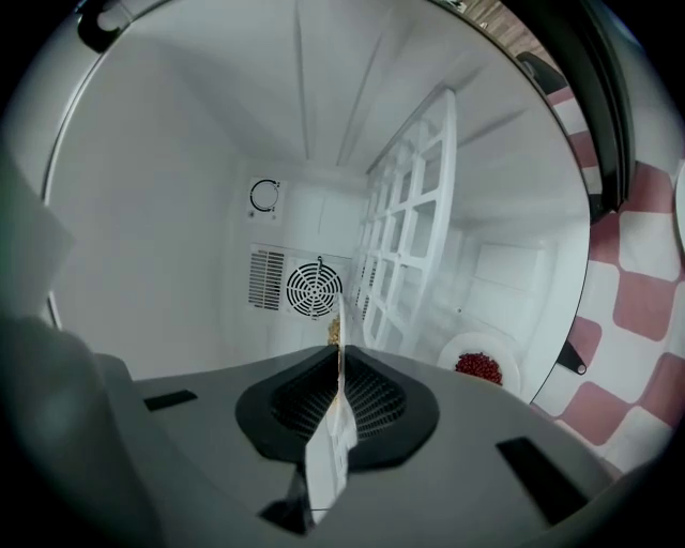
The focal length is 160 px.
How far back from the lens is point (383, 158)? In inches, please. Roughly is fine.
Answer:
6 inches
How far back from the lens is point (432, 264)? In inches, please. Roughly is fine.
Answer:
3 inches
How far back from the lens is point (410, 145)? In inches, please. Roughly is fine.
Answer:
4 inches
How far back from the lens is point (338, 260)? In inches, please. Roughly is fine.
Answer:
9 inches
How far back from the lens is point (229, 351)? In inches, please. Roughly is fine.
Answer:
9 inches
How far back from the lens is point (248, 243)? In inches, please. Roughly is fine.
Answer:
8 inches
